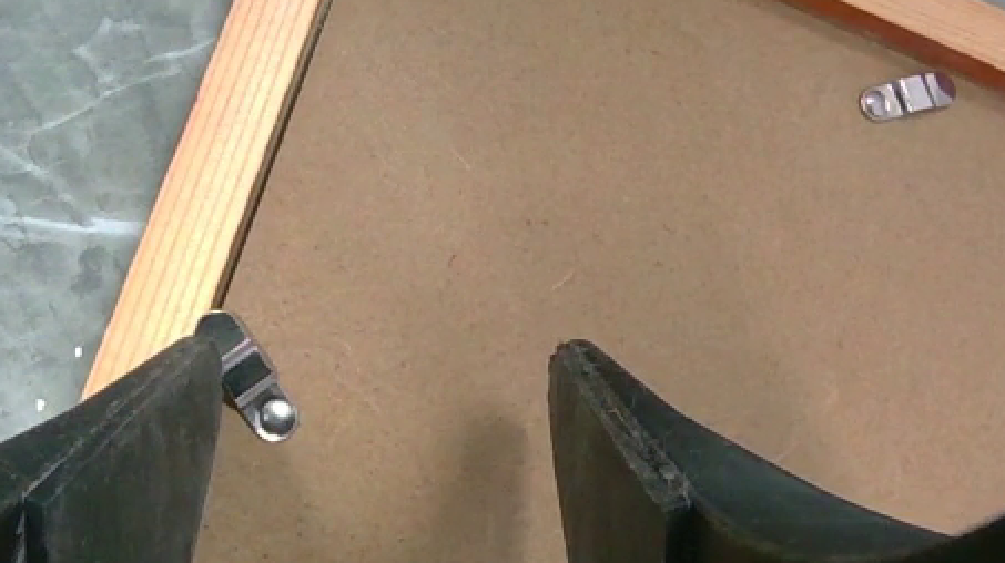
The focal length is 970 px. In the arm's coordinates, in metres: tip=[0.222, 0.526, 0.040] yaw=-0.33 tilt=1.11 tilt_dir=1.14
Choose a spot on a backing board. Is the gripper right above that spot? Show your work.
Backing board: pixel (615, 202)
Going straight down, the gripper lands at: (368, 372)
Offset right in the picture ~ 0.047 m
Offset up in the picture ~ 0.033 m
Picture right, in the arm's axes = (cos(yaw), sin(yaw)) = (cos(-0.33), sin(-0.33)) = (0.946, -0.324)
Picture up, in the arm's axes = (-sin(yaw), cos(yaw)) = (0.324, 0.946)
Move = offset right * picture right + offset up * picture up = 0.047 * (0.946, -0.324) + 0.033 * (0.324, 0.946) = (0.055, 0.016) m
Target = tip + move = (0.222, 0.526) + (0.055, 0.016) = (0.277, 0.542) m
Length of the move = sqrt(0.055**2 + 0.016**2) = 0.057 m
Lined up (within 0.02 m)? 0.057 >= 0.02, so no
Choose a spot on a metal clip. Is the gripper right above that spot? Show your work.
Metal clip: pixel (258, 386)
Going straight down, the gripper lands at: (368, 372)
Offset right in the picture ~ -0.018 m
Offset up in the picture ~ -0.003 m
Picture right, in the arm's axes = (cos(yaw), sin(yaw)) = (cos(-0.33), sin(-0.33)) = (0.946, -0.324)
Picture up, in the arm's axes = (-sin(yaw), cos(yaw)) = (0.324, 0.946)
Move = offset right * picture right + offset up * picture up = -0.018 * (0.946, -0.324) + (-0.003) * (0.324, 0.946) = (-0.018, 0.003) m
Target = tip + move = (0.222, 0.526) + (-0.018, 0.003) = (0.204, 0.529) m
Length of the move = sqrt((-0.018)**2 + 0.003**2) = 0.018 m
Lined up (within 0.02 m)? 0.018 < 0.02, so yes
